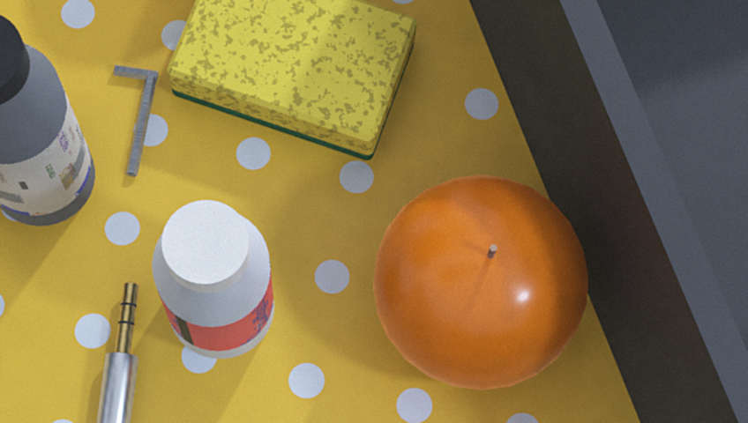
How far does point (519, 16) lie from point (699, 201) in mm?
115

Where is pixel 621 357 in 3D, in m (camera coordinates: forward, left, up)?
(0.624, -0.097, -0.057)

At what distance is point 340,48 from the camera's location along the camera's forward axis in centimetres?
64.3

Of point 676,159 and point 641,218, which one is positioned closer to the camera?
point 641,218

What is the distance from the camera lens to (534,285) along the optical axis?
56.9 centimetres

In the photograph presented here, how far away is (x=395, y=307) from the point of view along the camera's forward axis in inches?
22.89

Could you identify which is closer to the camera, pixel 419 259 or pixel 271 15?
pixel 419 259

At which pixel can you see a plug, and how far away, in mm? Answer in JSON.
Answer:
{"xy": [121, 365], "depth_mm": 615}

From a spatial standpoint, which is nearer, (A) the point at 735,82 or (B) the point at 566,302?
(B) the point at 566,302

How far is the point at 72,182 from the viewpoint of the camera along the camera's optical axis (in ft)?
2.026

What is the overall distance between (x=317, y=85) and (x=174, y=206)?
7.7cm

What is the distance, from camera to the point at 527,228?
0.574 metres

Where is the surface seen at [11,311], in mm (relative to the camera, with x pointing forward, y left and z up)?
(632, 145, -40)

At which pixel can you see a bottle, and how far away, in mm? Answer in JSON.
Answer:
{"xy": [214, 279], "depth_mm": 542}

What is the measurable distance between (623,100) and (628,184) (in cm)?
2.9

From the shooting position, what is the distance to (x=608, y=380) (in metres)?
0.632

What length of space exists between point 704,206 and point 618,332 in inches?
2.91

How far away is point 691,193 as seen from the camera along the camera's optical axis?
0.654 metres

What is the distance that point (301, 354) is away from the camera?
63.1 cm
